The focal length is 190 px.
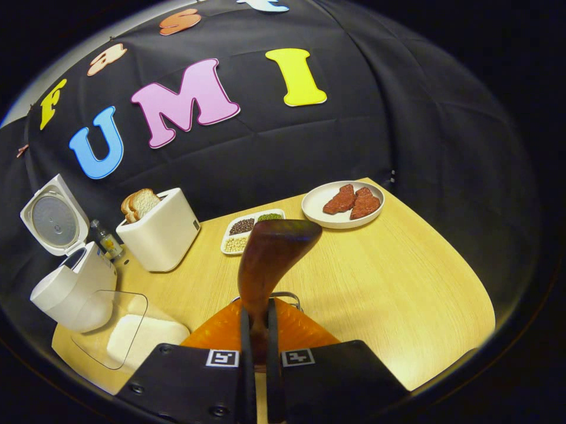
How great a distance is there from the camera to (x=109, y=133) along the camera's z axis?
440mm

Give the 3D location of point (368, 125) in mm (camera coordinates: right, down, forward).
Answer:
(338, -372, 599)

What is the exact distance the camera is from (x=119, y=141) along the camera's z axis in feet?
1.557

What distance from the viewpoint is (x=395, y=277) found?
228 millimetres

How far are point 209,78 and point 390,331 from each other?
0.824 m

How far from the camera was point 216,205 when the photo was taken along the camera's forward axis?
669 mm

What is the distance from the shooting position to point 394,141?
2.004ft

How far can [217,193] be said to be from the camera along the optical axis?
649mm

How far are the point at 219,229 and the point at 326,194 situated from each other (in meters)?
0.315

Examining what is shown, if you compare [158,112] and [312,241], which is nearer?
[312,241]

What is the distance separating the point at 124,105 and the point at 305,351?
0.878 m

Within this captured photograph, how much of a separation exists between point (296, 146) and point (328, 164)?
0.138m

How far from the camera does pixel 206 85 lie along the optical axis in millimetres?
459

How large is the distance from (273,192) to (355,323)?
562mm

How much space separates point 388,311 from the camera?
0.184 metres

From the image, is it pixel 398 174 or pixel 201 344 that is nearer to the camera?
pixel 201 344

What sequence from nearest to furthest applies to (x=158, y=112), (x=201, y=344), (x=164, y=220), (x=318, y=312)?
(x=201, y=344) → (x=318, y=312) → (x=164, y=220) → (x=158, y=112)

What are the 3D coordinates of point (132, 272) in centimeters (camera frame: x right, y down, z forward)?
(-45.1, 21.1, 41.1)

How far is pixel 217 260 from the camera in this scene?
0.386 meters

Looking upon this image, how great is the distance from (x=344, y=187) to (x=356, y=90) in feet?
1.527

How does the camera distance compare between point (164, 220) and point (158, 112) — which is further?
point (158, 112)

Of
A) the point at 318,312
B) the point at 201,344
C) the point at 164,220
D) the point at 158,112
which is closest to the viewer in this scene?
the point at 201,344

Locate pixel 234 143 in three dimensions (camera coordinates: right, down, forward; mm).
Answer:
(-155, -260, 577)
